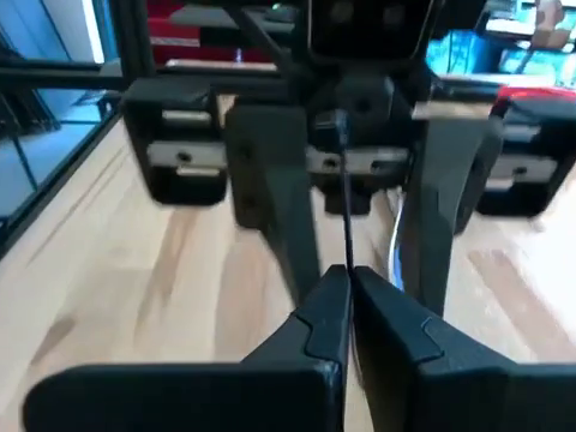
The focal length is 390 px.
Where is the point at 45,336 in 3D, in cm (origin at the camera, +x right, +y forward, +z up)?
(-12.9, 21.6, -6.4)

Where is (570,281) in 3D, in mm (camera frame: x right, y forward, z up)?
(200, 259, -46)

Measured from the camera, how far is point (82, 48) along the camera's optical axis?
2.679m

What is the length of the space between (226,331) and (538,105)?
7.31 inches

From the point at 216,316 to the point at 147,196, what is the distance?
152mm

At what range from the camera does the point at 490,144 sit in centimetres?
13.5

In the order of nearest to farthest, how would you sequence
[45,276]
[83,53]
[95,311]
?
[95,311] → [45,276] → [83,53]

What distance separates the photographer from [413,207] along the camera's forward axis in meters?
0.131

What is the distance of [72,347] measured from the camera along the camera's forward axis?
0.210m

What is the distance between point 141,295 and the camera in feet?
0.795

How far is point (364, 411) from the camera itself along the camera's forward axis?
18.1 centimetres

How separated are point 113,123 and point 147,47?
136 millimetres

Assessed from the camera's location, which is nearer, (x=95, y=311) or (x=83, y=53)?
(x=95, y=311)

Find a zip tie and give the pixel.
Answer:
(346, 209)

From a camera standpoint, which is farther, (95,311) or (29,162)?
(29,162)

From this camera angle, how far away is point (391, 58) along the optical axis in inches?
5.98

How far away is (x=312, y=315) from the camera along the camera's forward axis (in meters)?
0.073
